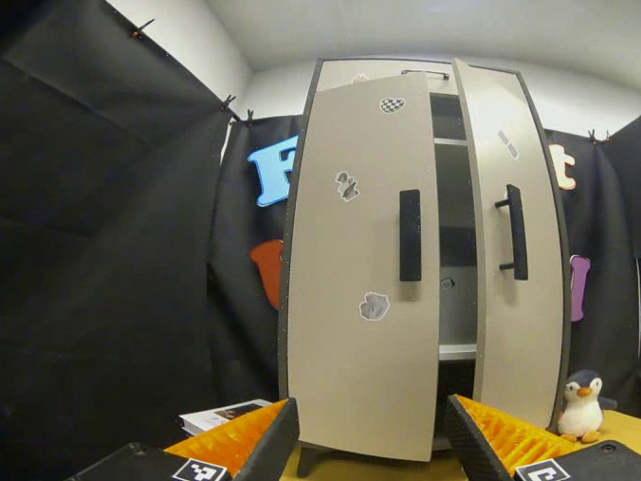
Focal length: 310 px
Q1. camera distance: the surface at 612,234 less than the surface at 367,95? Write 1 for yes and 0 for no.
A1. 0

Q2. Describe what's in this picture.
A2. A light-coloured cabinet with dark handles and its doors ajar stands in front of black curtains with colourful letters, with a toy penguin to the right and an open gripper with orange pads in the foreground.

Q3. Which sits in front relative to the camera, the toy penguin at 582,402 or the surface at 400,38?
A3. the toy penguin at 582,402

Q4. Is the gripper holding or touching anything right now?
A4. No, the jaws are open and nothing is between them.

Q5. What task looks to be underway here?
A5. It looks like the robot is about to open or close the doors of a small cabinet.

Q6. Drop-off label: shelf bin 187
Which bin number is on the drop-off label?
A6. Bin 187

